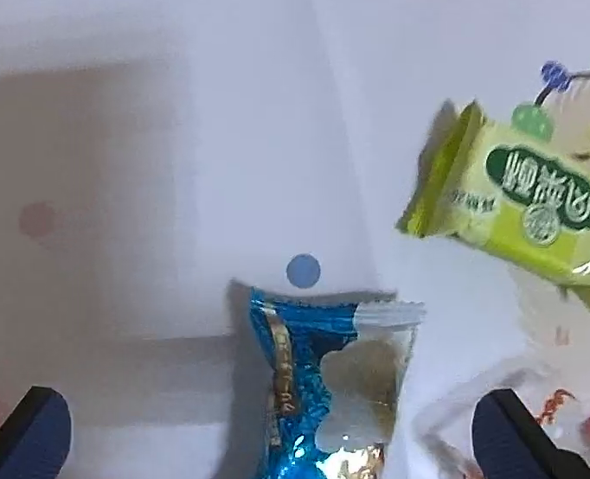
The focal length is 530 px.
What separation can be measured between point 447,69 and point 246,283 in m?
0.103

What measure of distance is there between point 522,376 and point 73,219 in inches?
6.13

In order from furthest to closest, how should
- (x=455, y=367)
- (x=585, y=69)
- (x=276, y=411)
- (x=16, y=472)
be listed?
(x=585, y=69)
(x=455, y=367)
(x=276, y=411)
(x=16, y=472)

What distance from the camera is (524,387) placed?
0.158 meters

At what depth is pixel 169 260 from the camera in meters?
0.162

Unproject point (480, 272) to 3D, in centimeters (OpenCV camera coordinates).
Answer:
(6.0, 1.1, 16.5)

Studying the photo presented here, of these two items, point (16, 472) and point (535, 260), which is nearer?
point (16, 472)

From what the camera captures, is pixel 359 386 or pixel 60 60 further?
pixel 60 60

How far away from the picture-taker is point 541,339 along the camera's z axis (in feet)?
0.530

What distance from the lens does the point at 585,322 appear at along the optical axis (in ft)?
0.537

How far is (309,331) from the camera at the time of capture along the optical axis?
0.143 metres

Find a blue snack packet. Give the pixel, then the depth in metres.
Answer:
(316, 425), 0.133 metres

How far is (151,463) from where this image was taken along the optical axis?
0.490 feet

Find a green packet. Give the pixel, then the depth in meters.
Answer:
[519,205], 0.153 meters

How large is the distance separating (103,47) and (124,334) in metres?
0.102

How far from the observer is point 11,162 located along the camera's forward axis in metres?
0.166

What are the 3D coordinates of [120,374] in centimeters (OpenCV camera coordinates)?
(-5.4, 4.2, 15.4)

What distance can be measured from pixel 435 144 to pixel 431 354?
0.069 metres

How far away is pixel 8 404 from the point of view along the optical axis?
5.92 inches

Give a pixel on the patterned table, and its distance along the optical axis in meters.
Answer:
(95,149), 0.168 meters
